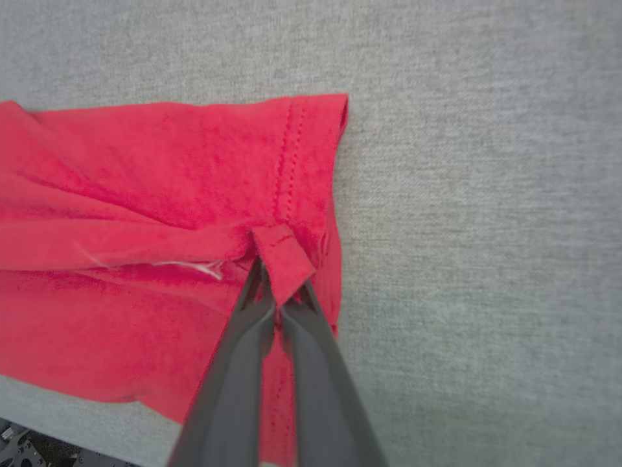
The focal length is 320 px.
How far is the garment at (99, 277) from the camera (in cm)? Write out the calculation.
Real size: about 12.6 cm
Endpoints: (96, 108), (102, 400)
Size in the image = sqrt((102 - 96)^2 + (400 - 108)^2) = 292 px
Depth = focal length * real size / size in the image = 320 * 12.6 / 292 = 13.8 cm
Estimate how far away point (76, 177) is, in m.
0.132
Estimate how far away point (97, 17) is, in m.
0.148
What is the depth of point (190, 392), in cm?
12.3
